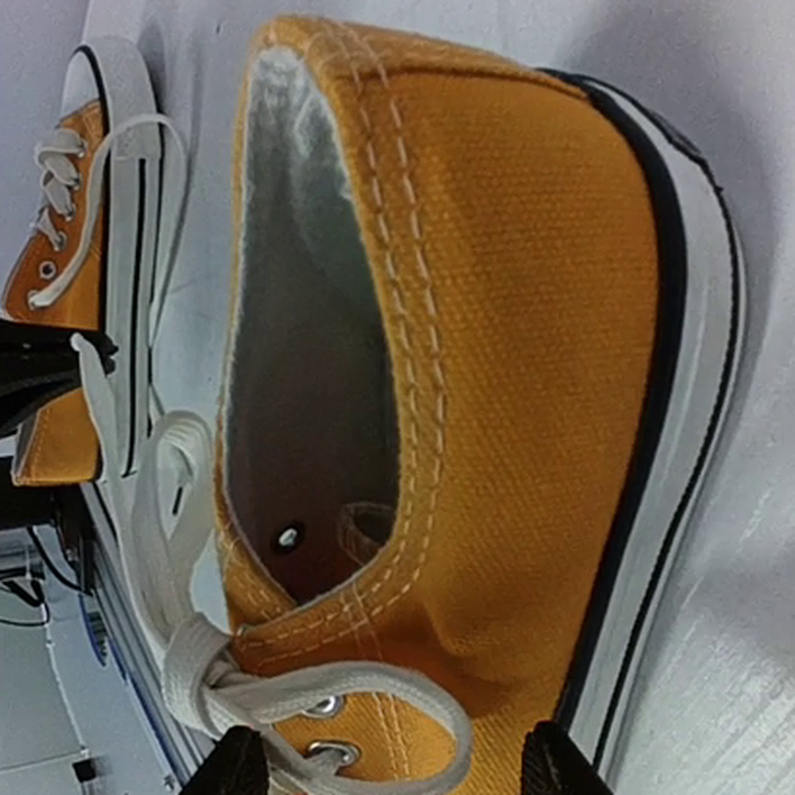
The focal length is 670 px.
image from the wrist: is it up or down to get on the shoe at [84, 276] up
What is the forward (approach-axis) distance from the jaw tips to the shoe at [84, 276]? 24.4 cm
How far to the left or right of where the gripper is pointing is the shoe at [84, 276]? left: 15.7 cm
